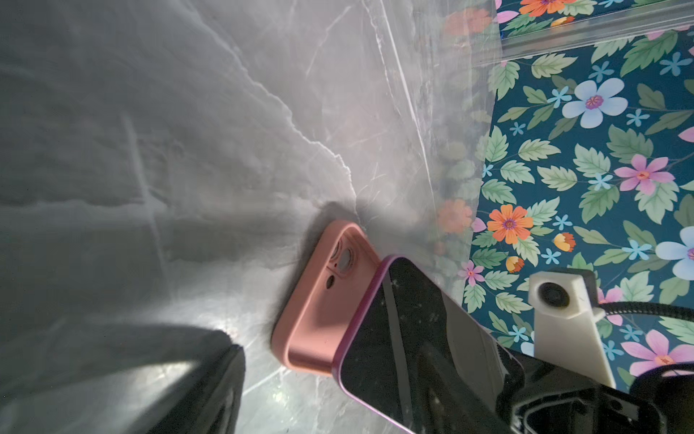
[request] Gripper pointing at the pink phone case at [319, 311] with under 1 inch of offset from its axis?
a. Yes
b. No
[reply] a
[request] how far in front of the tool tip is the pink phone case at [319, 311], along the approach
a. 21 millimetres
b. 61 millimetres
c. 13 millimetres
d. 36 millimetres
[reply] d
